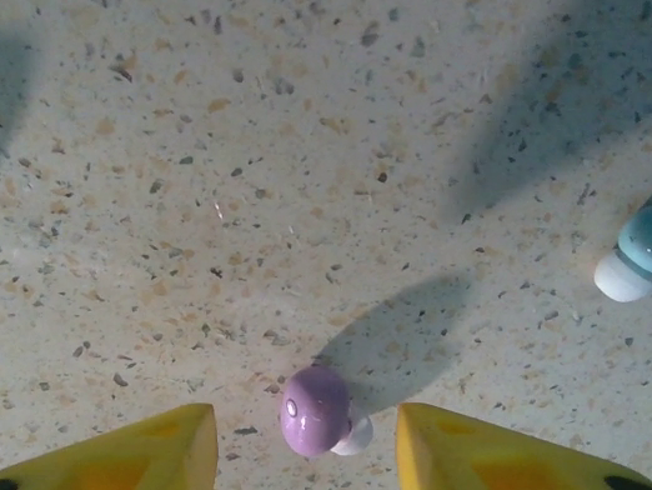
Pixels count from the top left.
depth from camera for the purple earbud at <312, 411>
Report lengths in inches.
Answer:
roughly 4.1 in
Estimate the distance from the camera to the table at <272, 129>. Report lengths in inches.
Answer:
roughly 3.7 in
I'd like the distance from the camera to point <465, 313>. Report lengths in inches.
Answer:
roughly 4.7 in
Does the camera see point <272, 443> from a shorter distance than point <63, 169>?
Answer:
no
